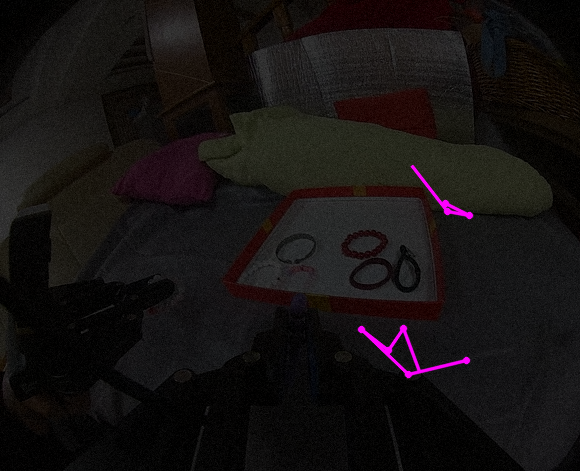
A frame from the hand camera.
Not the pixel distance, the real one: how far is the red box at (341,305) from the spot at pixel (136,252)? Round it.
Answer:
57 cm
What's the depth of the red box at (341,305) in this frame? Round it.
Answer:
22 cm
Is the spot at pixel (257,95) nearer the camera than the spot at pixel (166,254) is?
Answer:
no
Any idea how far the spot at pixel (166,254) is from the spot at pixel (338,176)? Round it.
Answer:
40 cm
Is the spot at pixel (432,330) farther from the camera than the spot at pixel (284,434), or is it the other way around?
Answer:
the spot at pixel (432,330)
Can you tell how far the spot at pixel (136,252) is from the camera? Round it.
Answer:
52 cm
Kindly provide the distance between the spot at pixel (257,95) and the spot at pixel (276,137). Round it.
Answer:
72 cm
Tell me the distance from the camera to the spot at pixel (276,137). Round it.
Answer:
44 cm
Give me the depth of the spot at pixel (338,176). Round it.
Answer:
41 cm
